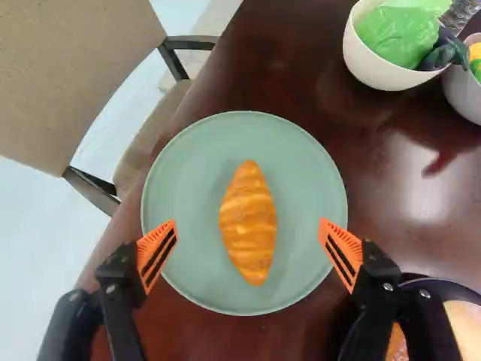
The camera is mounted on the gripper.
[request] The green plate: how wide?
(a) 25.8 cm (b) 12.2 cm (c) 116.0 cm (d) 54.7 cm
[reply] a
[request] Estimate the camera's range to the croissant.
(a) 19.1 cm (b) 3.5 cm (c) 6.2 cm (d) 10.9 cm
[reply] a
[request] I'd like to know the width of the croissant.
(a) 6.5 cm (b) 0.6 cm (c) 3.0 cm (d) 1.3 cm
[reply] a
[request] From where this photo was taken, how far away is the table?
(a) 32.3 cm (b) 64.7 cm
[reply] a
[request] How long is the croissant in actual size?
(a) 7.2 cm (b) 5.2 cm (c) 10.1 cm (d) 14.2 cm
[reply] d
